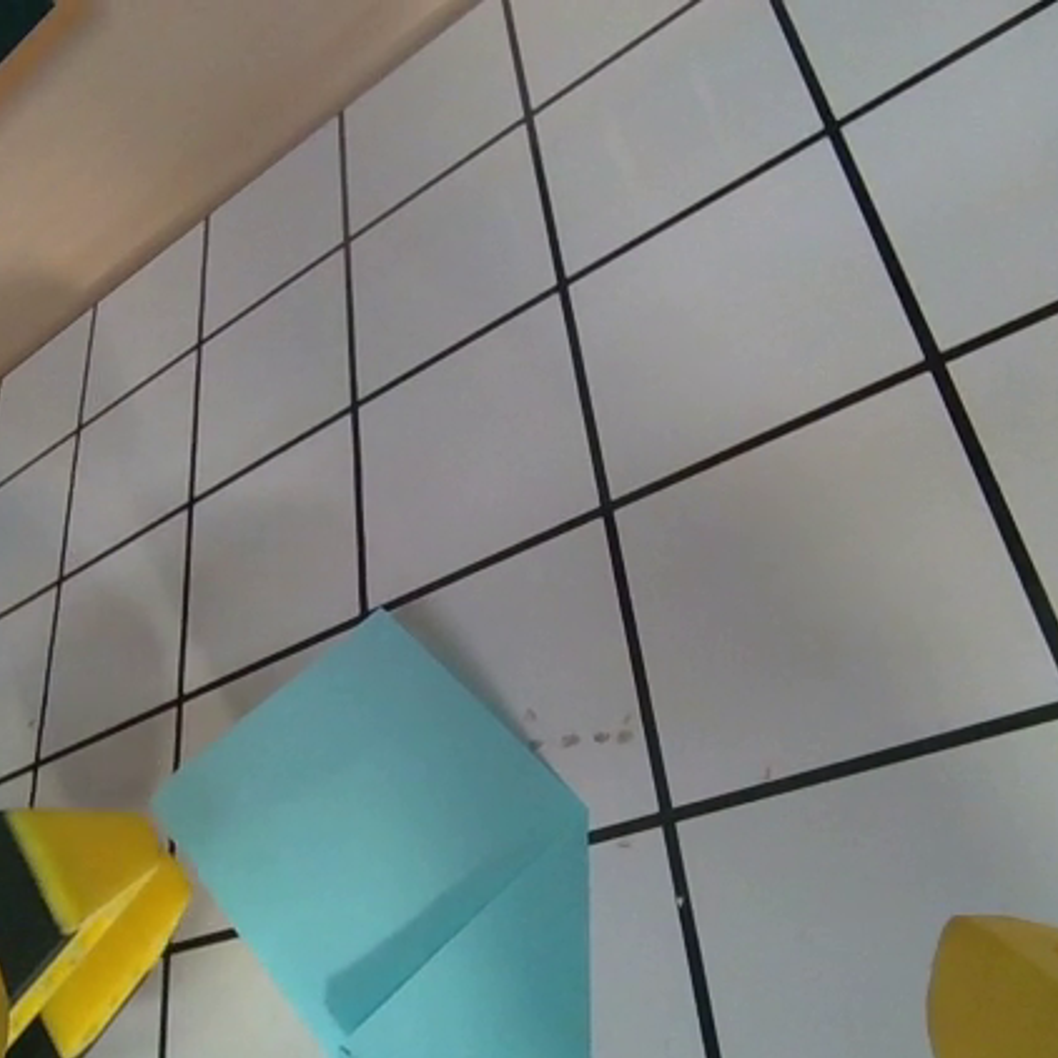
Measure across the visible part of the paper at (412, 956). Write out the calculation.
Physical size ≈ 9.3 cm
Edge pixels: (312, 1030), (585, 831)
Size in the image = √((585 − 312)² + (1030 − 831)²) = 338 px
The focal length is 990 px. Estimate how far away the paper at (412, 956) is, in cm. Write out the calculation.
Distance = focal length × physical size / size in the image = 990 × 9.3 / 338 = 27.2 cm
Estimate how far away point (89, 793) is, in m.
0.424
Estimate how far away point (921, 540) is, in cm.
24.9
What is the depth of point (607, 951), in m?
0.259
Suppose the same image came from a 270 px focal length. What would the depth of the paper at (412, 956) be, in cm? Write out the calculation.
Distance = focal length × physical size / size in the image = 270 × 9.3 / 338 = 7.4 cm
